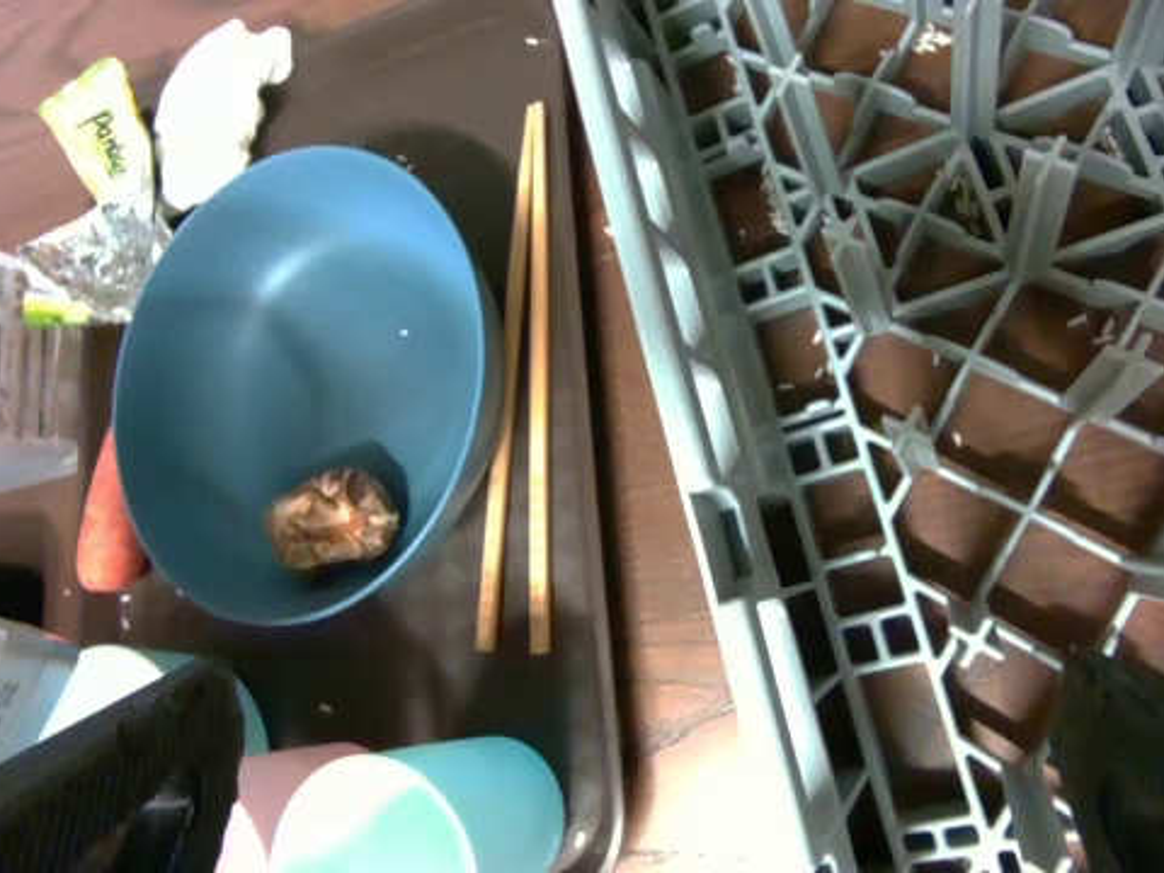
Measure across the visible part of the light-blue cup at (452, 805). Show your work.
Actual span ≈ 9.6 cm
Edges: (289, 805), (561, 805)
Span in the image = 561 − 289 = 272 px
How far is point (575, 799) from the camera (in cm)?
30.7
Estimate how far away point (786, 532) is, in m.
0.265
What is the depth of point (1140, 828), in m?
0.083
